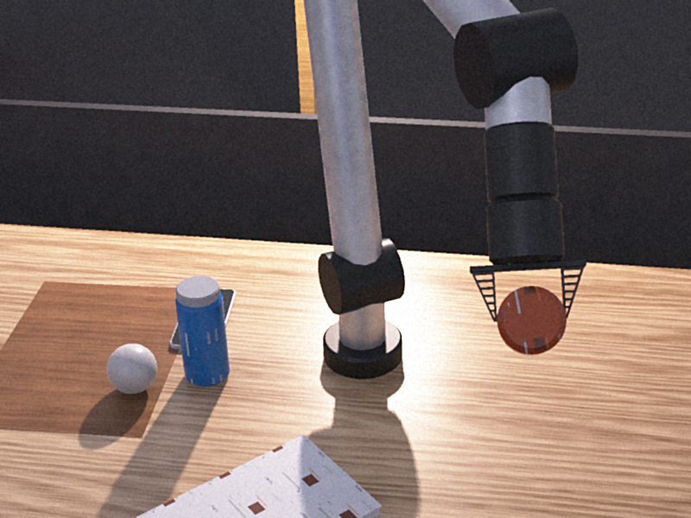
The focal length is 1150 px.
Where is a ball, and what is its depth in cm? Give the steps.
Location: (131, 369)
Edges: (114, 386), (149, 350)
Size in the image = √((149 - 114)² + (386 - 350)²) = 50 px
Real size ≈ 6.5 cm
Distance = focal length × real size / size in the image = 1150 × 6.5 / 50 = 149.5 cm
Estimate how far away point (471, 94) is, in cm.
113.3
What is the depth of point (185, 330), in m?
1.507
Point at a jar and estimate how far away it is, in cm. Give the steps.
Location: (202, 331)
Edges: (196, 276), (208, 386)
Size in the image = √((208 - 196)² + (386 - 276)²) = 111 px
Real size ≈ 15.2 cm
Distance = focal length × real size / size in the image = 1150 × 15.2 / 111 = 157.5 cm
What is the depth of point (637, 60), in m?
4.511
